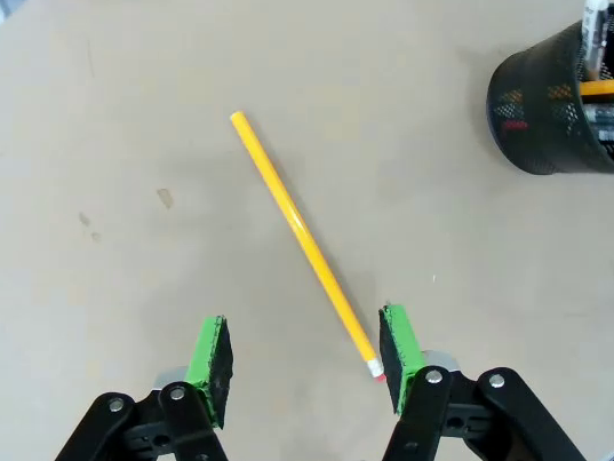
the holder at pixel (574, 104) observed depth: 14.8cm
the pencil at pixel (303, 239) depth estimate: 23.8cm
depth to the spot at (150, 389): 25.7cm
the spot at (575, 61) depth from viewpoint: 14.2cm
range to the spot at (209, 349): 12.2cm
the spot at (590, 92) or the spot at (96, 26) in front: the spot at (590, 92)
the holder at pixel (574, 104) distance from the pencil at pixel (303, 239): 16.0cm
